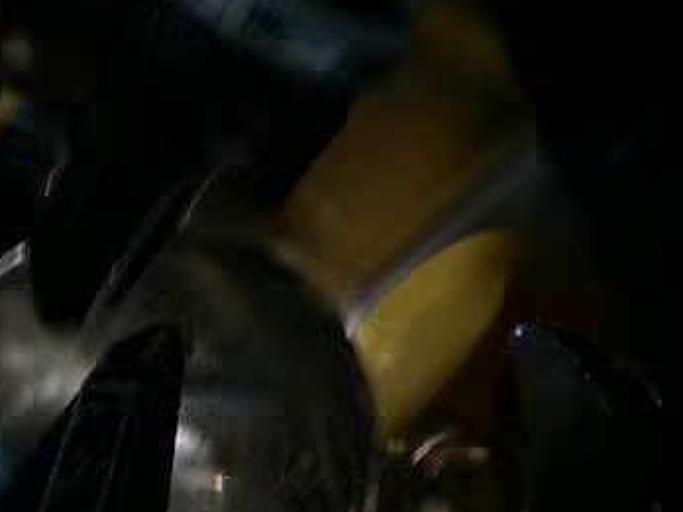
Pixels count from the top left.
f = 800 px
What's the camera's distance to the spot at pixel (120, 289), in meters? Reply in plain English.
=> In this image, the depth of the spot at pixel (120, 289) is roughly 0.187 meters.
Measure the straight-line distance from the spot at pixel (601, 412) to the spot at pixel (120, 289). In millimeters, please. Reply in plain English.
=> The spot at pixel (601, 412) and the spot at pixel (120, 289) are 128 millimeters apart.
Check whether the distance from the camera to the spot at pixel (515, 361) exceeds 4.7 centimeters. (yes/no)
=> yes
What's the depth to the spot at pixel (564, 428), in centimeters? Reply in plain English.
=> In this image, the depth of the spot at pixel (564, 428) is roughly 9.5 centimeters.
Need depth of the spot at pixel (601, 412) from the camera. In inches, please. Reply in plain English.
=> Seen from the camera, the spot at pixel (601, 412) lies at a depth of 3.5 inches.
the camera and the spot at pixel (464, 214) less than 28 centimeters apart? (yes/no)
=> no
